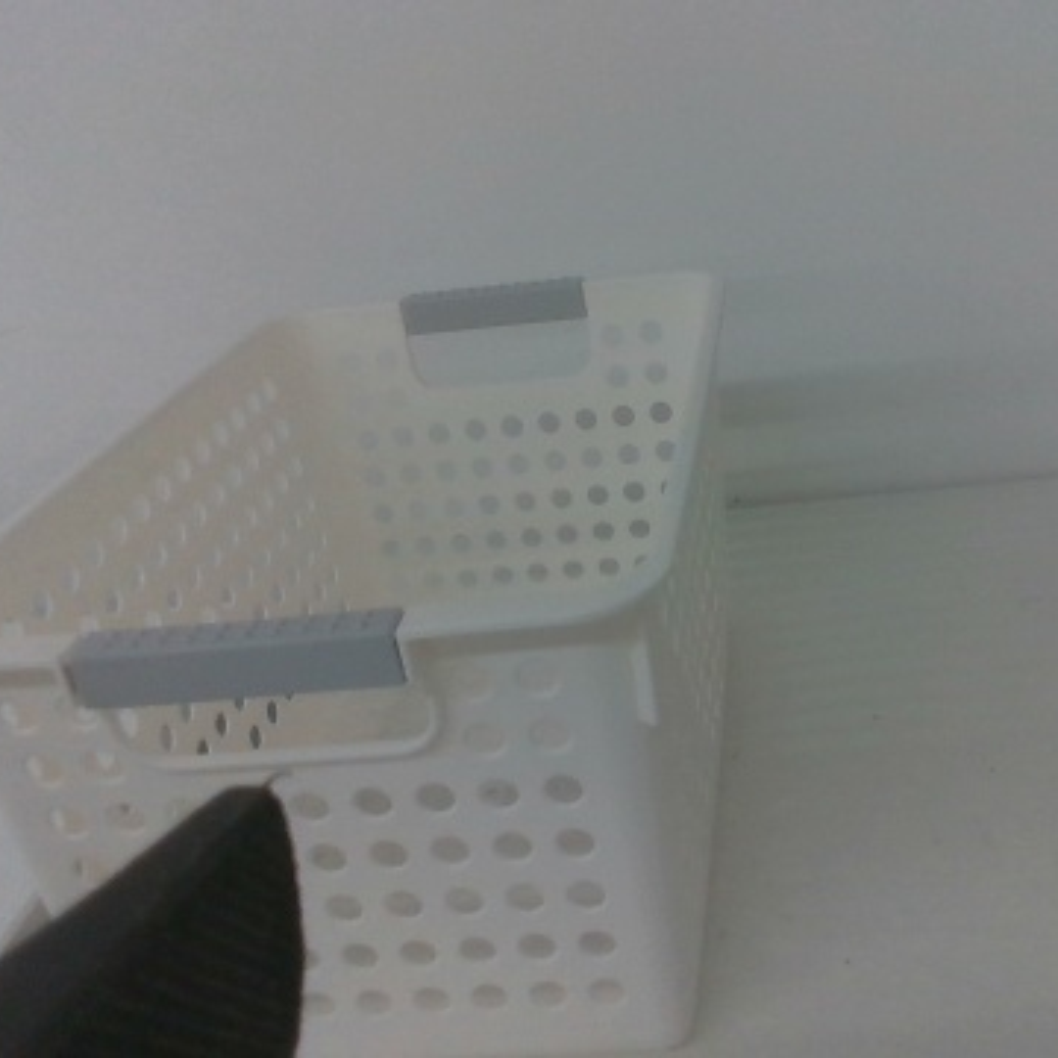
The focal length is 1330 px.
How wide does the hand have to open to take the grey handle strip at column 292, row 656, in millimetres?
The true width of the grey handle strip at column 292, row 656 is 15 mm.
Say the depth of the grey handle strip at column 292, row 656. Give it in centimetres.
From the lens, the grey handle strip at column 292, row 656 is about 26.5 cm away.
